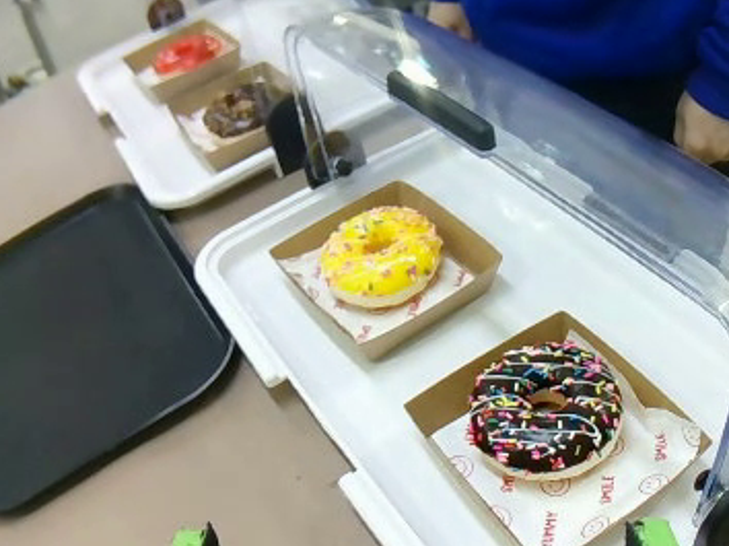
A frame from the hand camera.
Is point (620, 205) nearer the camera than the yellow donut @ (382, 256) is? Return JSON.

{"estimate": true}

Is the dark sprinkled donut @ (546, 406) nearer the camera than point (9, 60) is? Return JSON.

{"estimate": true}

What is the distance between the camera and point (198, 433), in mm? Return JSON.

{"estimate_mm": 519}

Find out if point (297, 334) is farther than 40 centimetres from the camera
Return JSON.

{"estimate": true}

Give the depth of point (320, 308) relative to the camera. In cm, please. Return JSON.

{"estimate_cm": 54.5}

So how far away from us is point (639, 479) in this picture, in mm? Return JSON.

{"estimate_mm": 400}

